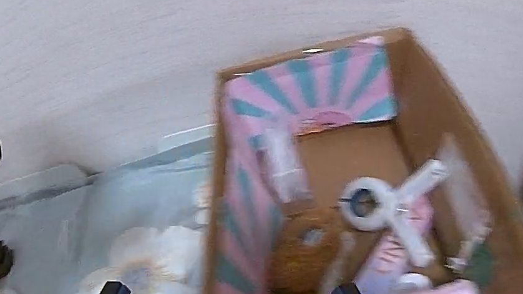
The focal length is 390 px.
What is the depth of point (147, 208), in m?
0.37
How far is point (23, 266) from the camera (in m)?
0.39
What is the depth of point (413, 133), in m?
0.28
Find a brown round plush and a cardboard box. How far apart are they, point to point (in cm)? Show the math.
Brown round plush: pixel (309, 241), depth ~ 25.5 cm
Cardboard box: pixel (386, 151), depth ~ 31.8 cm
Difference in the image plane ~ 10.8 cm
Depth difference = 31.8 - 25.5 = 6.3 cm
Straight-line distance = sqrt(difference in the image plane**2 + depth difference**2) = sqrt(10.8**2 + 6.3**2) = 12.5 cm
